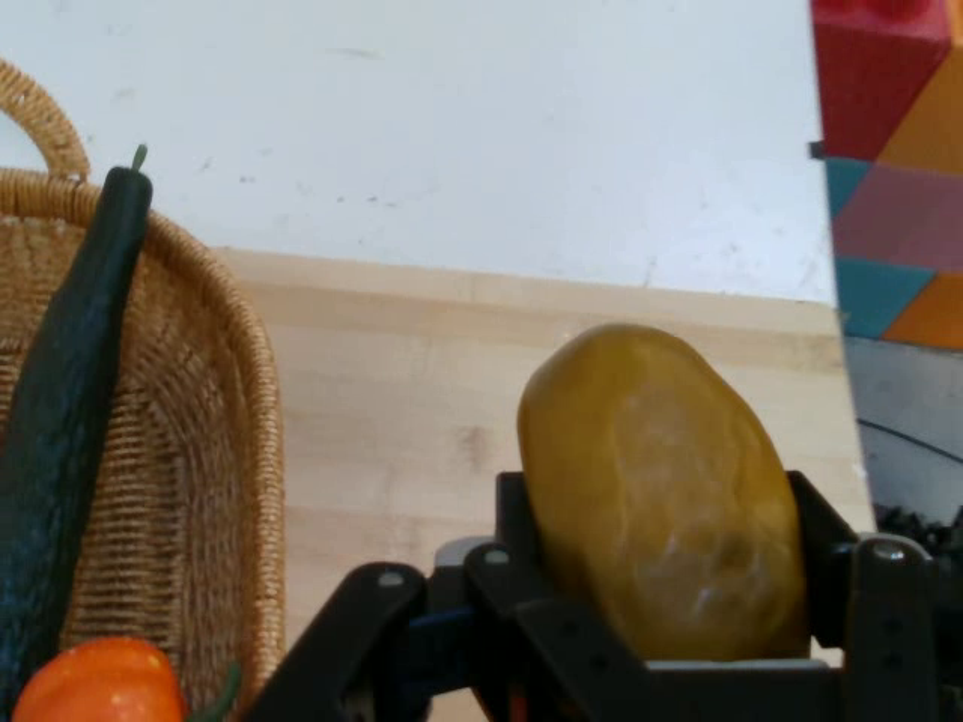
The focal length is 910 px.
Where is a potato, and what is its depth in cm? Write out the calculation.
Location: (662, 498)
Opposite edges: (532, 510), (787, 481)
Size in the image = √((787 − 532)² + (510 − 481)²) = 257 px
True size ≈ 4.5 cm
Depth = focal length × true size / size in the image = 910 × 4.5 / 257 = 15.9 cm
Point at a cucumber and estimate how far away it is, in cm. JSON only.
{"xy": [69, 405], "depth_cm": 34.2}
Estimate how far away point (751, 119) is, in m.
0.592
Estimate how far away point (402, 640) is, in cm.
12.6
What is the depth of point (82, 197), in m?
0.394
